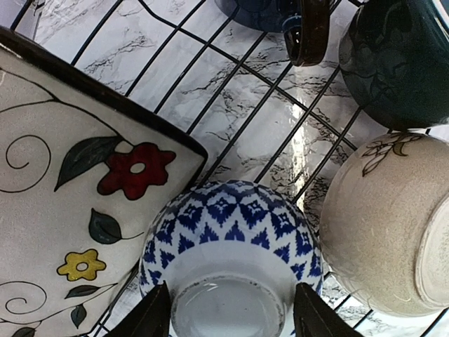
Q1. Is the teal mug at (395, 43) beyond a 2.3 inches straight-line reach from the fingertips of the gripper?
A: Yes
B: No
A1. A

Q2. hand left of the beige bowl at (384, 226)?
A: No
B: Yes
A2. B

Q3. Relative to the gripper, is the blue mug at (303, 20) positioned on the left or the right in this image?
A: right
B: left
A3. A

Q4. Which vertical direction in the image takes the gripper toward the beige bowl at (384, 226), down or up?
A: up
B: down
A4. A

Q5. If someone slid the blue mug at (303, 20) over to the beige bowl at (384, 226), would it travel up or down in the frame?
A: down
B: up
A5. A

